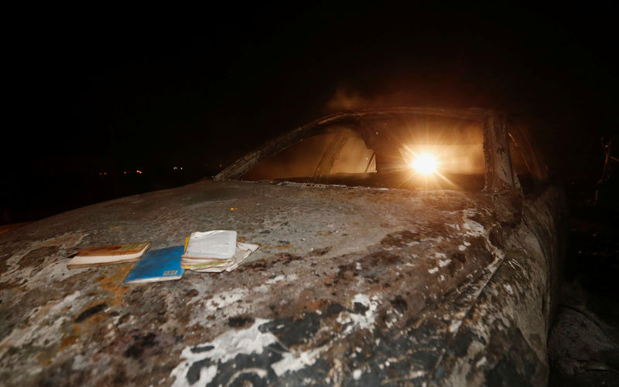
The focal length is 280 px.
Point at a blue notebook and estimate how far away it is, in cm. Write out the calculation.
Position in the image: (158, 266)
Edges: (124, 281), (184, 249)
Span in pixels = √((184 - 124)² + (281 - 249)²) = 68 px
Physical span ≈ 15.0 cm
Distance = focal length × physical span / span in pixels = 280 × 15.0 / 68 = 61.8 cm
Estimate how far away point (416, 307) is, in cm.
53.9
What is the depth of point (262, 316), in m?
0.50
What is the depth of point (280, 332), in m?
0.47
